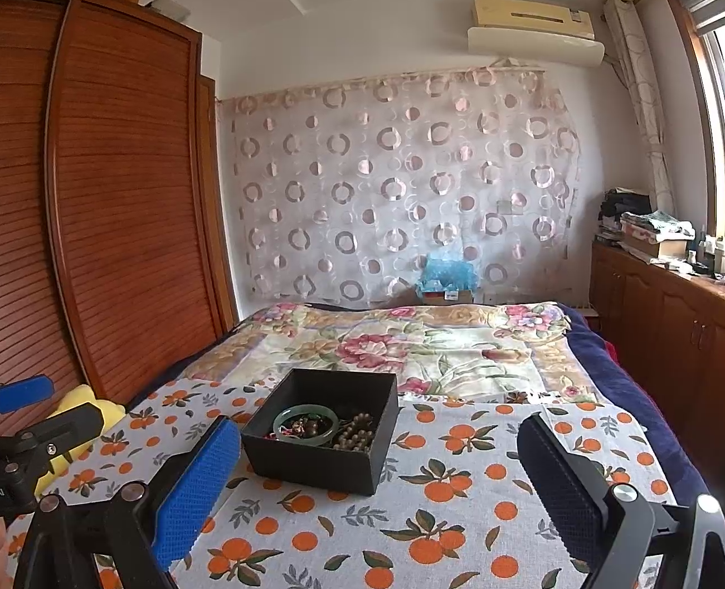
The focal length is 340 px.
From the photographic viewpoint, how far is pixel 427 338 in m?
1.266

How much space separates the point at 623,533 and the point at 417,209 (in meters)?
2.143

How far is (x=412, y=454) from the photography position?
31.4cm

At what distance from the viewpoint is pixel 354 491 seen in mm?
269

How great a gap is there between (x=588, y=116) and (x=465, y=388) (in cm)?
198.9

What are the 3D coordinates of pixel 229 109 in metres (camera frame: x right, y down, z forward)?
(-0.961, -1.348, 2.090)

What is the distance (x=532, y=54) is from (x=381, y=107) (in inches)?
42.18

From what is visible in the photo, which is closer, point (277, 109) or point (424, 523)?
point (424, 523)

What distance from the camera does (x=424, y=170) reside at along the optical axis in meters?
2.001

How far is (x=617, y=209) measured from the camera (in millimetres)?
1569

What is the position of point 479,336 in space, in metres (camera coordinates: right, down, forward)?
(0.438, 0.155, 1.231)

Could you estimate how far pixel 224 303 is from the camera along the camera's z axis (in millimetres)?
1581

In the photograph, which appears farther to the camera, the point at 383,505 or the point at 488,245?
the point at 488,245

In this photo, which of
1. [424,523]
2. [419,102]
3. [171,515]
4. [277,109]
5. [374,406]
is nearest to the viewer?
[171,515]

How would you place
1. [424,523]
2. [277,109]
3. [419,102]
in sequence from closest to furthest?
[424,523]
[419,102]
[277,109]

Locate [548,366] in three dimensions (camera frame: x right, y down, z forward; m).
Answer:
(0.585, 0.219, 0.955)

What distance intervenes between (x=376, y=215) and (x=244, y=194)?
0.950 metres

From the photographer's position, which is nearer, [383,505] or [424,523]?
[424,523]

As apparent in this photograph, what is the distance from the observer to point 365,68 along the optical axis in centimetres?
189.1

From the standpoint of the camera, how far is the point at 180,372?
1000 mm

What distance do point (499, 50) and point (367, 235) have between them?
1.528 m

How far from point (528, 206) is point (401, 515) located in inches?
80.87

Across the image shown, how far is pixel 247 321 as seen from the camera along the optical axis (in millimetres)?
1519
